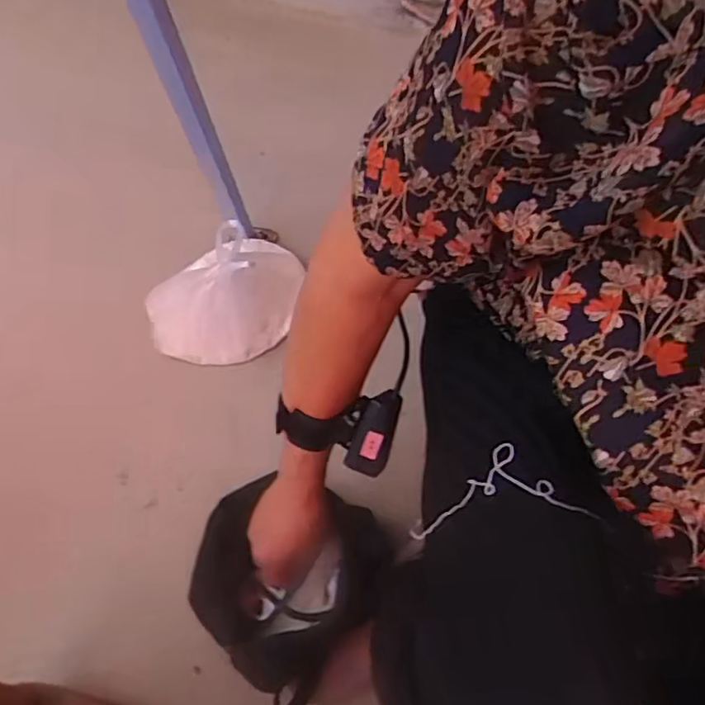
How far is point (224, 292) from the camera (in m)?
0.74
